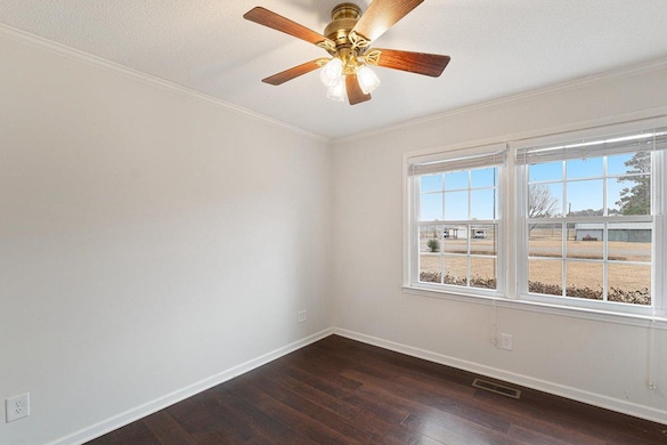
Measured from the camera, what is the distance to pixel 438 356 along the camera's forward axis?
9.74 ft

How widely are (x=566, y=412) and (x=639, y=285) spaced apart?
1.08 metres

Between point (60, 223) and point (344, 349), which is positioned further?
point (344, 349)

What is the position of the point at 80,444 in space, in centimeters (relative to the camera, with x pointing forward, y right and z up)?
(188, -162, -142)

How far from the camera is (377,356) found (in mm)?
3131

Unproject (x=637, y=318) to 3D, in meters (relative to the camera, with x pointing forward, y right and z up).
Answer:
(2.08, 2.17, -0.69)

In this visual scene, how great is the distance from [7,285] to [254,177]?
1.86m

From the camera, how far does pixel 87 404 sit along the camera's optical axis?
6.35 feet

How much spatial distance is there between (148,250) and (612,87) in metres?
3.67

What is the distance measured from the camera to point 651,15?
5.32ft

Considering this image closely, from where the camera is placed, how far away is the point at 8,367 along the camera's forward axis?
1.69m

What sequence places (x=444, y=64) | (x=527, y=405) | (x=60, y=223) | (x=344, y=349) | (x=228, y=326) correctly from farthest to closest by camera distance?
1. (x=344, y=349)
2. (x=228, y=326)
3. (x=527, y=405)
4. (x=60, y=223)
5. (x=444, y=64)

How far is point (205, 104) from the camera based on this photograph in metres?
2.61

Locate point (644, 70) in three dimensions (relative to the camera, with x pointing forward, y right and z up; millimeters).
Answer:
(2102, 2196, 1070)

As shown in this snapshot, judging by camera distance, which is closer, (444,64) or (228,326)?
(444,64)

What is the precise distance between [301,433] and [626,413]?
2333 mm

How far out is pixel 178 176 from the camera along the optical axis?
2.42 m

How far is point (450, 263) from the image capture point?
9.94 ft

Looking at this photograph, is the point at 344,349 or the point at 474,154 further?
the point at 344,349

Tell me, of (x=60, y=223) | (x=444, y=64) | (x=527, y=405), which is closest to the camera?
(x=444, y=64)

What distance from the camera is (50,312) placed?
182 cm

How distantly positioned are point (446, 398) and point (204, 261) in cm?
229

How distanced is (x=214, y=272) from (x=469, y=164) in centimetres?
256
